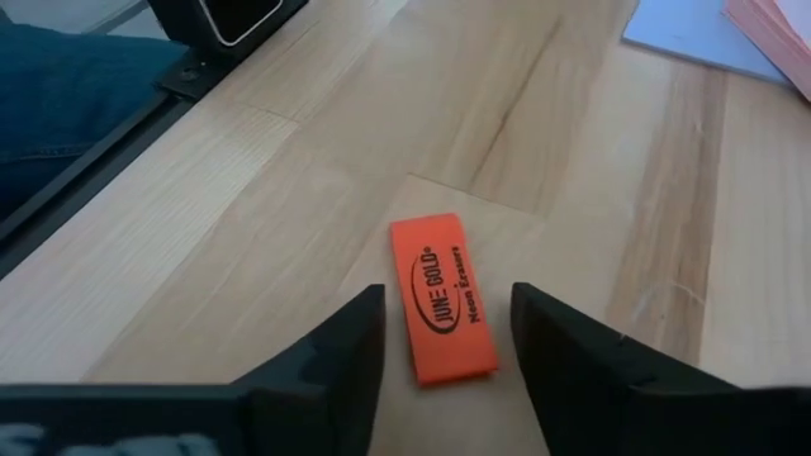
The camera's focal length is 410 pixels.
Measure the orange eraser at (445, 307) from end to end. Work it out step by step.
Real size ≈ 4.5 cm
Endpoints: (428, 217), (458, 377)
Size in the image = √((458 - 428)² + (377 - 217)²) = 163 px
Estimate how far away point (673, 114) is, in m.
0.148
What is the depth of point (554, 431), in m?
0.081
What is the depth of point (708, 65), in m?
0.162
